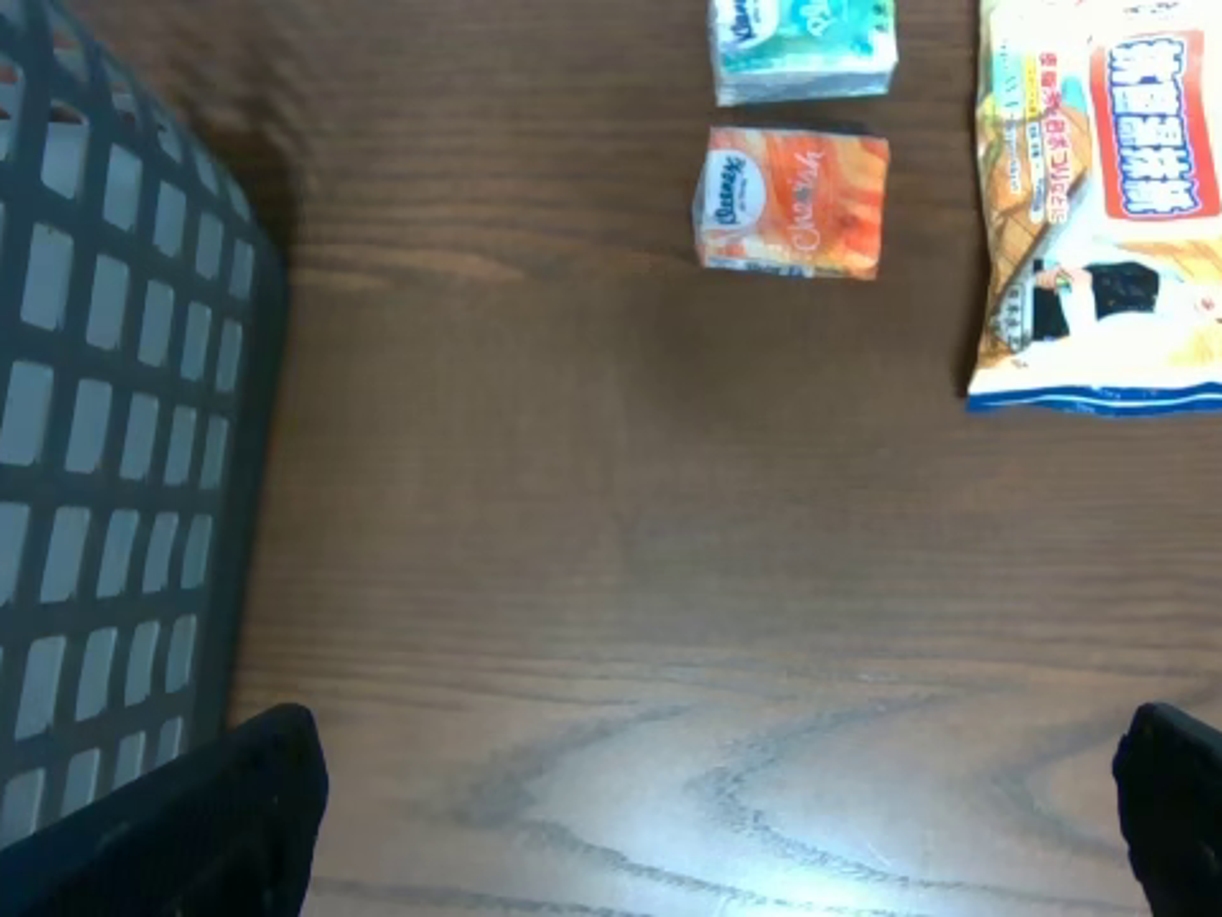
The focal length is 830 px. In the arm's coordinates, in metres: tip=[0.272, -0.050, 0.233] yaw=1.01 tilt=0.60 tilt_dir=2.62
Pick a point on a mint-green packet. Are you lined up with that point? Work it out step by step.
Mint-green packet: at (798, 49)
Where the gripper would land if lowered vertically: (725, 628)
Offset right in the image ≈ 0.028 m
Offset up in the image ≈ 0.229 m
Image right, in the arm's axes = (cos(yaw), sin(yaw)) = (cos(1.01), sin(1.01)) = (0.532, 0.847)
Image up, in the arm's axes = (-sin(yaw), cos(yaw)) = (-0.847, 0.532)
Move = offset right × image right + offset up × image up = 0.028 × (0.532, 0.847) + 0.229 × (-0.847, 0.532) = (-0.179, 0.146) m
Target = tip + move = (0.272, -0.050) + (-0.179, 0.146) = (0.093, 0.096) m
Distance to move = √((-0.179)² + 0.146²) = 0.231 m
Lined up (within 0.02 m)? 0.231 ≥ 0.02, so no
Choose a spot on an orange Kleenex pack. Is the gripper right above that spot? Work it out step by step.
Orange Kleenex pack: at (793, 182)
Where the gripper would land if lowered vertically: (725, 628)
Offset right in the image ≈ 0.025 m
Offset up in the image ≈ 0.174 m
Image right, in the arm's axes = (cos(yaw), sin(yaw)) = (cos(1.01), sin(1.01)) = (0.532, 0.847)
Image up, in the arm's axes = (-sin(yaw), cos(yaw)) = (-0.847, 0.532)
Move = offset right × image right + offset up × image up = 0.025 × (0.532, 0.847) + 0.174 × (-0.847, 0.532) = (-0.134, 0.114) m
Target = tip + move = (0.272, -0.050) + (-0.134, 0.114) = (0.138, 0.064) m
Distance to move = √((-0.134)² + 0.114²) = 0.176 m
Lined up (within 0.02 m)? 0.176 ≥ 0.02, so no
